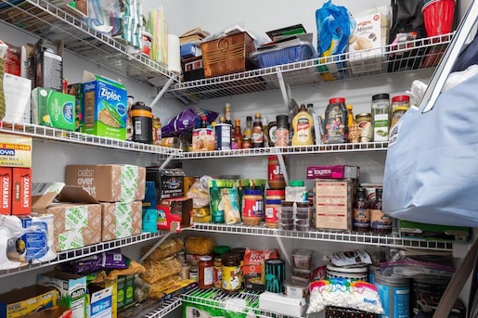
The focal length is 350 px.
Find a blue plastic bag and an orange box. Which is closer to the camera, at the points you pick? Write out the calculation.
Blue plastic bag: at (333, 29), depth ≈ 145.0 cm
Orange box: at (21, 191), depth ≈ 103.8 cm
Compare the depths: 103.8 < 145.0
Answer: orange box
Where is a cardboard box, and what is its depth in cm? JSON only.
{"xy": [3, 157], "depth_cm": 100.7}
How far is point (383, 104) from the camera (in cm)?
141.3
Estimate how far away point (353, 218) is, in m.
1.484
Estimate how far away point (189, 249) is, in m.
1.905
